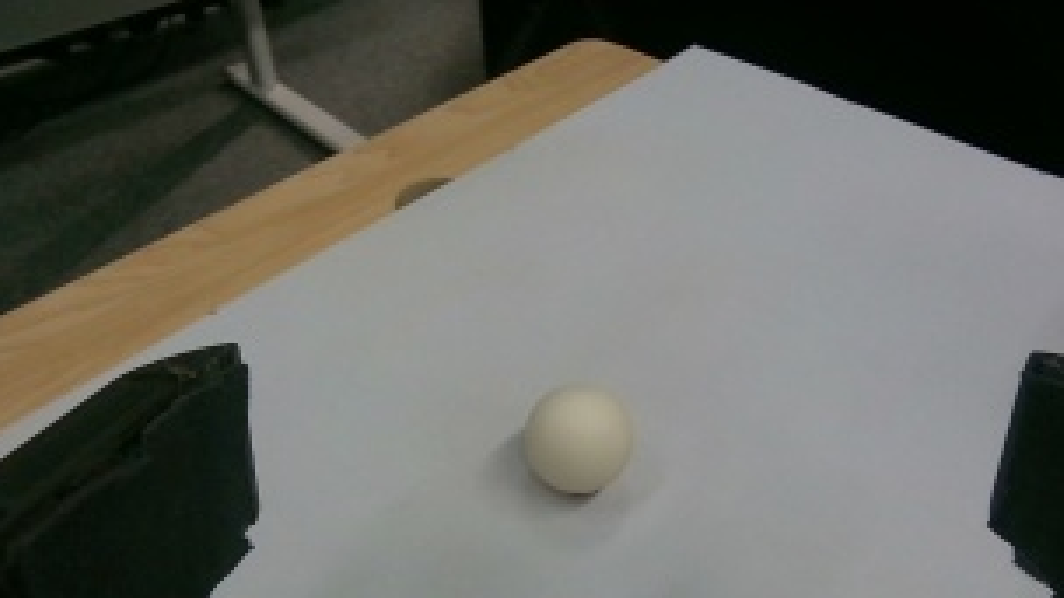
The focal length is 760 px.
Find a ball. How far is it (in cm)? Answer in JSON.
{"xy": [579, 438], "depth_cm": 26.2}
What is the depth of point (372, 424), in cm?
30.5
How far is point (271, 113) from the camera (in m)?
1.684
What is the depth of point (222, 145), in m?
1.591
